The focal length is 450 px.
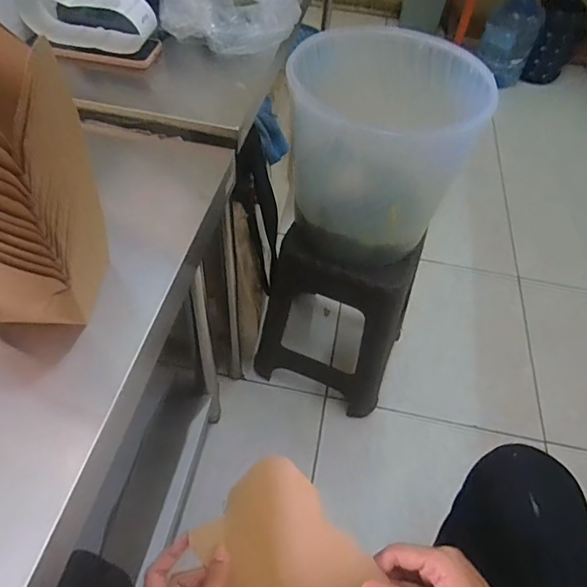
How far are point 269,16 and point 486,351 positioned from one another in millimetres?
1157

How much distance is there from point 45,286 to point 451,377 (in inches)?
49.73

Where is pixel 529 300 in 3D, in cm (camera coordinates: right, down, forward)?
(82.6, 2.4, 157.1)

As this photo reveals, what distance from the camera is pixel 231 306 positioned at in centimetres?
100.7

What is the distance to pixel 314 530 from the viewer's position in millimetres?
410

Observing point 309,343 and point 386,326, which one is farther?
point 309,343

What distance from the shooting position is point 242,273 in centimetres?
95.8

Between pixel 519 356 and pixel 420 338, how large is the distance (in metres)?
0.330

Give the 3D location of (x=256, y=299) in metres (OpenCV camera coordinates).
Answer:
(-0.089, 0.015, 1.076)

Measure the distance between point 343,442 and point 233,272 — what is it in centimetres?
58.4

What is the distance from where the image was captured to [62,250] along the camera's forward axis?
34.6 cm

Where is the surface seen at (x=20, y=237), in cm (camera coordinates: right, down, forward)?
(-19.2, -3.9, 31.7)

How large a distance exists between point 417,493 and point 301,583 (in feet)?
2.742

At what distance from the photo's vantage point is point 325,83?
84.9 centimetres

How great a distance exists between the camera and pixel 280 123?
1.060 m

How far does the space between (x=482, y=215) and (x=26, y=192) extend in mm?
1738

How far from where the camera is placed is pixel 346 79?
0.849 meters

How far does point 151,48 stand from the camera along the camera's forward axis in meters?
0.714

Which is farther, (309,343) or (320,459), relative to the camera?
(309,343)

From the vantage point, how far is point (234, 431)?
1.174 m

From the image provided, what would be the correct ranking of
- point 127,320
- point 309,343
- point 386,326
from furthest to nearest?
1. point 309,343
2. point 386,326
3. point 127,320

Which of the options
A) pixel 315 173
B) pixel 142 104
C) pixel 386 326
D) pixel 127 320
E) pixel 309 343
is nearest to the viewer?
pixel 127 320

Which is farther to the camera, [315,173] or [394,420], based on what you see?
[394,420]
